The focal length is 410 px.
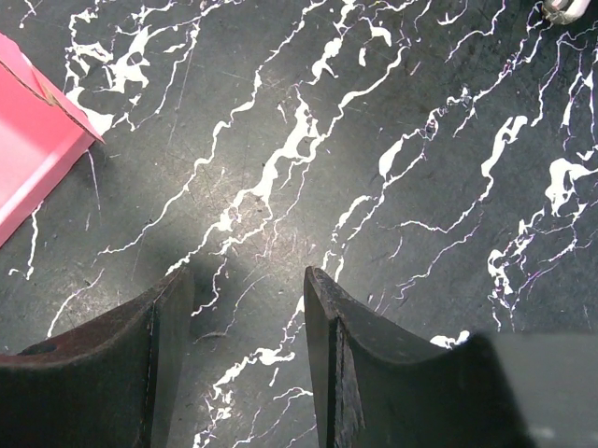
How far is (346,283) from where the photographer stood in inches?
9.68

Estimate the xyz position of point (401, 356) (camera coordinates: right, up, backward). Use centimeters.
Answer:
(1.6, -2.1, -6.7)

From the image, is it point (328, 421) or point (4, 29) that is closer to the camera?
point (328, 421)

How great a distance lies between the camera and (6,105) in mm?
194

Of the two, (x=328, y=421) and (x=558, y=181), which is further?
(x=558, y=181)

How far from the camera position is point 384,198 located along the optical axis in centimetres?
25.4

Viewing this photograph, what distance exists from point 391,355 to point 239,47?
8.35 inches

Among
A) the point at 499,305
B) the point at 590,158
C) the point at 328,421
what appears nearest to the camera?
the point at 328,421

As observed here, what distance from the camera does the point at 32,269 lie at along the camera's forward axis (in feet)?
0.648

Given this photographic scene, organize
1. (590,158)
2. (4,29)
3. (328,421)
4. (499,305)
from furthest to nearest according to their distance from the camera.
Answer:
(590,158) → (499,305) → (4,29) → (328,421)

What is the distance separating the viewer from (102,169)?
0.209m

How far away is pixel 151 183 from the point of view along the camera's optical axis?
0.708ft

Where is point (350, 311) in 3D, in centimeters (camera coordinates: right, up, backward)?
(1.2, -2.1, -9.8)

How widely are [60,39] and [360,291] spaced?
21.8 cm

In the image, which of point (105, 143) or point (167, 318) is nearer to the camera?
point (167, 318)

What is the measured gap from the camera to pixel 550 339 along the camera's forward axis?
0.116 feet

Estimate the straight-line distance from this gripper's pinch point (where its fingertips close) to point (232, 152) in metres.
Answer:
0.102

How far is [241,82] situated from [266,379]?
0.562ft

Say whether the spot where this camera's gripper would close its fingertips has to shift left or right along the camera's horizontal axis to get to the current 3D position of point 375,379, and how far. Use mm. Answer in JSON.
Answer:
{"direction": "right", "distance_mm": 30}

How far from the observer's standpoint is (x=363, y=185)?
25.1cm

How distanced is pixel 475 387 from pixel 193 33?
0.235 metres

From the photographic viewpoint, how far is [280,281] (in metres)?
0.235

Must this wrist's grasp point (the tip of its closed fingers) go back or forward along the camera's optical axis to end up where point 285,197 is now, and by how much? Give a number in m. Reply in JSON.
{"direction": "forward", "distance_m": 0.089}

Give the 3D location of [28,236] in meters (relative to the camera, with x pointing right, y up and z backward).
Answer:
(-0.140, -0.006, -0.198)

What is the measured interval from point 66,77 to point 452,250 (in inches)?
9.76

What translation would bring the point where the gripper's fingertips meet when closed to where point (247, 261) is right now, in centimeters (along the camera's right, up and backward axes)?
(-1.0, -0.2, -8.2)

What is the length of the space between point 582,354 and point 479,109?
272mm
